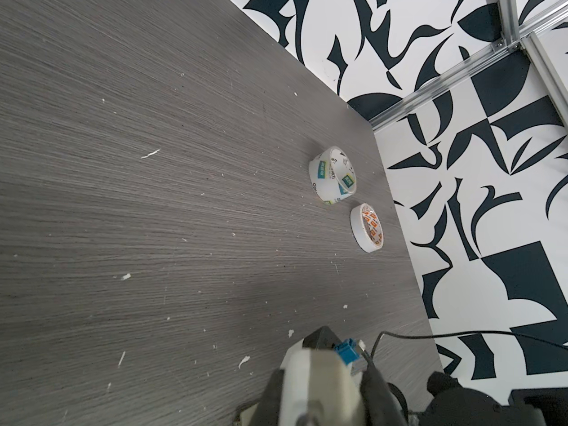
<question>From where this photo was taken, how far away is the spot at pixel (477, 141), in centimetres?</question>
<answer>75.3 centimetres.</answer>
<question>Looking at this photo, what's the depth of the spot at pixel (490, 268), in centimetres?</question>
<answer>69.4 centimetres.</answer>
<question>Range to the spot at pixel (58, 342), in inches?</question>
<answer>8.6 inches.</answer>
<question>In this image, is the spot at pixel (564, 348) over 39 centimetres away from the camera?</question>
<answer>Yes.</answer>
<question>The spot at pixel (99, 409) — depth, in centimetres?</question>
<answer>22.1 centimetres.</answer>
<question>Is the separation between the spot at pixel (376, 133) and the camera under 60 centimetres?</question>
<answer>No.</answer>
